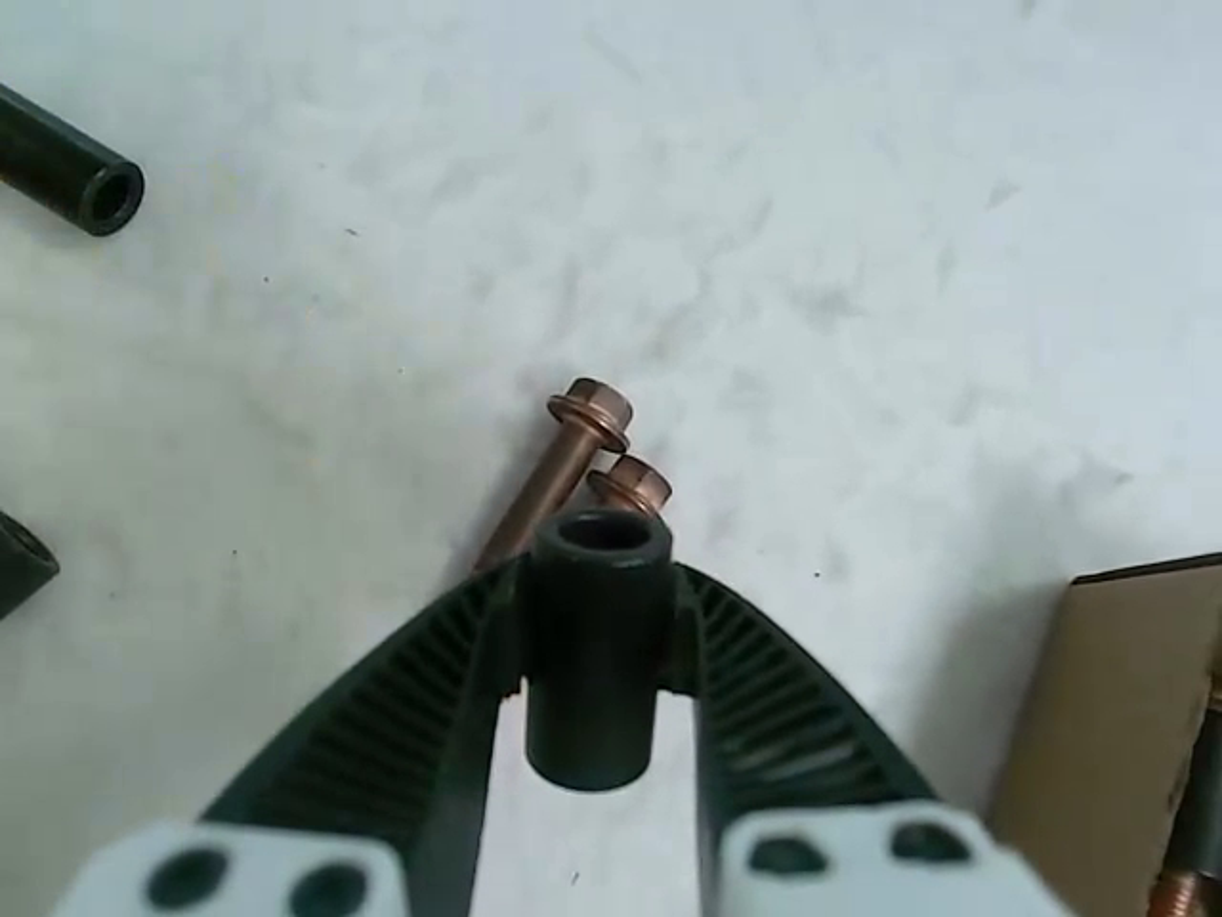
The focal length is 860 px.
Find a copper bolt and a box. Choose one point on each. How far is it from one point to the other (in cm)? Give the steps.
Copper bolt: pixel (634, 486), depth ≈ 18.6 cm
Box: pixel (1093, 778), depth ≈ 17.8 cm
Difference across the image ≈ 11.2 cm
Depth difference = 18.6 − 17.8 = 0.8 cm
Straight-line distance = √(difference across the image² + depth difference²) = √(11.2² + 0.8²) = 11.2 cm
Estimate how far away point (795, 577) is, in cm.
20.0
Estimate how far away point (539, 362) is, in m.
0.202
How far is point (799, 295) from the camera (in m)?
0.218
